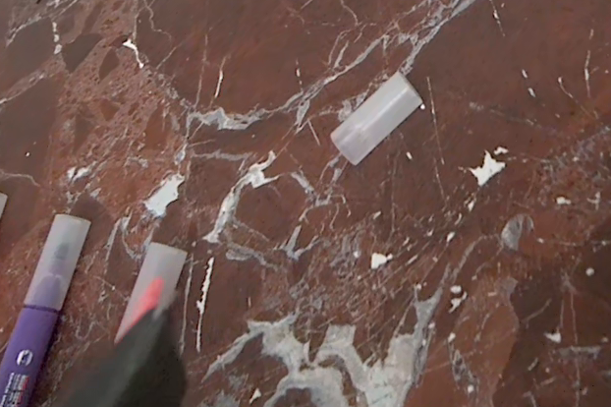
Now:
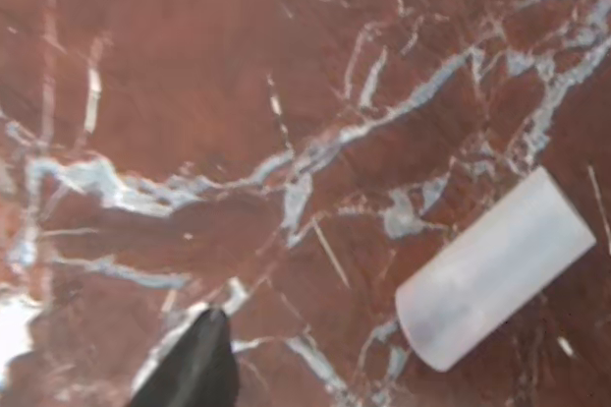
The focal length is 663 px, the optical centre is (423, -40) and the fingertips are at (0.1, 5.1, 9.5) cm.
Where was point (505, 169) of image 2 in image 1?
[391, 83]
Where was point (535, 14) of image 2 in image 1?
[412, 16]
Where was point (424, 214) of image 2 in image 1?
[355, 108]
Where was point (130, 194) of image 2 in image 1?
[230, 121]
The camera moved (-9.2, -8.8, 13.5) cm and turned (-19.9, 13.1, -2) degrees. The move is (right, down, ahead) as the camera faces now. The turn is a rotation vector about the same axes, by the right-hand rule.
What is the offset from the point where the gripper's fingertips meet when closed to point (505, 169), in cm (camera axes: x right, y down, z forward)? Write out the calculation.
Same point in image 1: (391, 83)
Lens distortion: small
Corrected for the turn = (391, 83) rotated by (19.9, -13.1, 2) degrees = (233, -154)
Disparity in y = -154 - 169 = -323 px
Pixels from centre = -154 - (-40) = -114 px
Depth = (focal length * move down - pixels from centre * move ahead) / disparity = (663 * (-8.8) - (-114) * 13.5) / (-323) = (-5834.4 - (-1539)) / (-323) = -4295.4 / (-323) = 13.3 cm
Right of the camera ≈ 1.6 cm
Down from the camera ≈ 3.9 cm
From the fingertips = (right, down, depth) - fingertips = (1.6, 3.9, 13.3) - (0.1, 5.1, 9.5) = (1.5, -1.2, 3.8) cm
Between the fingers? no
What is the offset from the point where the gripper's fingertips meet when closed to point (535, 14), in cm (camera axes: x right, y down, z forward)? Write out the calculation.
Same point in image 1: (412, 16)
Lens distortion: small
Corrected for the turn = (412, 16) rotated by (19.9, -13.1, 2) degrees = (255, -225)
Disparity in x = 255 - 535 = -280 px
Pixels from centre = 255 - 423 = -168 px
Depth = (focal length * move right - pixels from centre * move ahead) / disparity = (663 * (-9.2) - (-168) * 13.5) / (-280) = (-6099.6 - (-2268)) / (-280) = -3831.6 / (-280) = 13.7 cm
Right of the camera = (x - centre x) * depth / focal length = (535 - 423) * 13.7 / 663 = 2.3 cm
Down from the camera = (y - centre y) * depth / focal length = (14 - (-40)) * 13.7 / 663 = 1.1 cm
From the fingertips = (right, down, depth) - fingertips = (2.3, 1.1, 13.7) - (0.1, 5.1, 9.5) = (2.2, -4.0, 4.2) cm
Between the fingers? no
